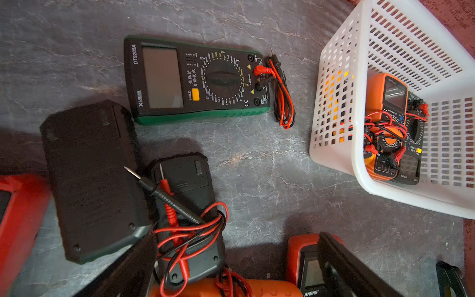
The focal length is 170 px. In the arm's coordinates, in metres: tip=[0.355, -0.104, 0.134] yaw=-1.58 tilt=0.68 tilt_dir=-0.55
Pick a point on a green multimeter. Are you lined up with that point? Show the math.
Green multimeter: pixel (187, 82)
Spot straight below the gripper: (204, 208)
Error right in the image ≈ -0.020 m
Error up in the image ≈ 0.128 m
Image right, in the arm's axes = (cos(yaw), sin(yaw)) = (cos(-1.58), sin(-1.58)) = (-0.009, -1.000)
Image up, in the arm's axes = (-sin(yaw), cos(yaw)) = (1.000, -0.009)
Move = error right * image right + error up * image up = -0.020 * (-0.009, -1.000) + 0.128 * (1.000, -0.009) = (0.128, 0.019) m
Goal = tip + move = (0.355, -0.104) + (0.128, 0.019) = (0.483, -0.085) m
Length of the move = sqrt(0.128^2 + 0.019^2) = 0.129 m
Lined up (within 0.02 m)? 0.129 >= 0.02, so no
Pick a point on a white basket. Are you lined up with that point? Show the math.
White basket: pixel (390, 37)
Spot straight below the gripper: (204, 208)
Error right in the image ≈ 0.292 m
Error up in the image ≈ 0.234 m
Image right, in the arm's axes = (cos(yaw), sin(yaw)) = (cos(-1.58), sin(-1.58)) = (-0.009, -1.000)
Image up, in the arm's axes = (-sin(yaw), cos(yaw)) = (1.000, -0.009)
Move = error right * image right + error up * image up = 0.292 * (-0.009, -1.000) + 0.234 * (1.000, -0.009) = (0.231, -0.294) m
Goal = tip + move = (0.355, -0.104) + (0.231, -0.294) = (0.586, -0.398) m
Length of the move = sqrt(0.231^2 + (-0.294)^2) = 0.374 m
Lined up (within 0.02 m)? 0.374 >= 0.02, so no
